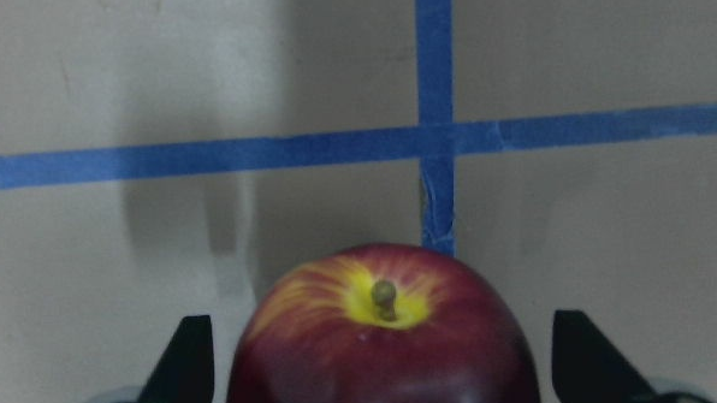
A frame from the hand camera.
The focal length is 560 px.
side-to-side offset of the apple at column 375, row 326 from fingertips
(in mm) left by 2
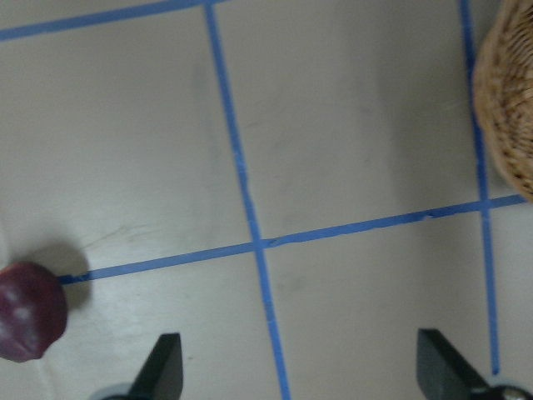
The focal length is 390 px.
side-to-side offset of the apple at column 34, row 312 from fingertips
(in mm) left by 222
